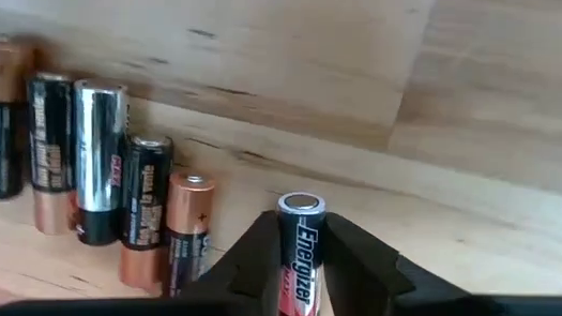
> How far is the black-and-red battery at column 298, row 254 from me, looking through this camera?
3.8 inches
> How far is point column 29, row 124 from where the picture was taken?
3.9 inches
> Determine the distance from point column 264, row 108 to point column 60, row 45.
2.4 inches
> Estimate the true distance between the black-and-red battery at column 298, row 254 and point column 172, row 219.
1.5 inches
> Need depth of point column 480, row 159 from the camera.
3.9 inches
> What is the depth value of point column 60, row 45?
3.9 inches
> Depth of point column 172, row 219 from the viewer?
4.0 inches
> How much is the distance from point column 480, row 159 to point column 304, row 30?
2.4 inches
